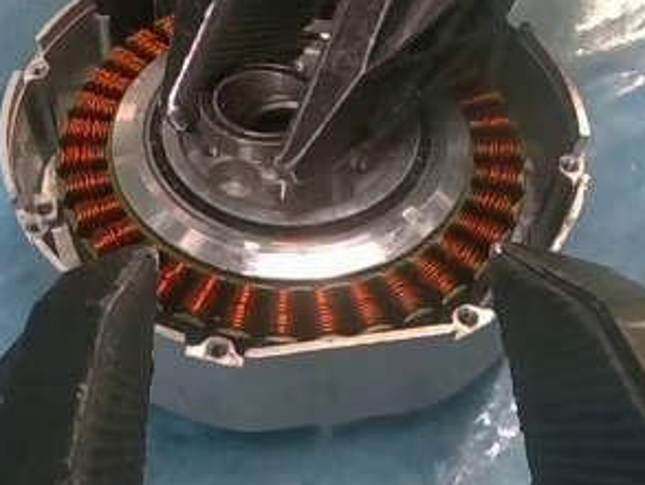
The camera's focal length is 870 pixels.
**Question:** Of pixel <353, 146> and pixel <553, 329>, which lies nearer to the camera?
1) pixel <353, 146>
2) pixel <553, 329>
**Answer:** 2)

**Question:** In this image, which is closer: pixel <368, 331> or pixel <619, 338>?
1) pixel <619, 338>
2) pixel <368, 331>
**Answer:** 1)

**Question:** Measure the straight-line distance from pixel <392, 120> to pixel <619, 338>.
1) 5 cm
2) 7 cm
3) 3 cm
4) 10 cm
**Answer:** 2)

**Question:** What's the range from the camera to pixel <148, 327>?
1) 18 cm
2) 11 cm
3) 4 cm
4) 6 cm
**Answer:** 2)

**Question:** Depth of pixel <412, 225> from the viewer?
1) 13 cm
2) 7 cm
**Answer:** 1)

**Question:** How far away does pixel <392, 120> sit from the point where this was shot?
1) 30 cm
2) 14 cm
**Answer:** 2)

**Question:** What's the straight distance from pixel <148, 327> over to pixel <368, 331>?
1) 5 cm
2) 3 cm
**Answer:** 2)

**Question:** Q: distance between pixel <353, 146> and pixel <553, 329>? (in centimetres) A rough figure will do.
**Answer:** 5 cm

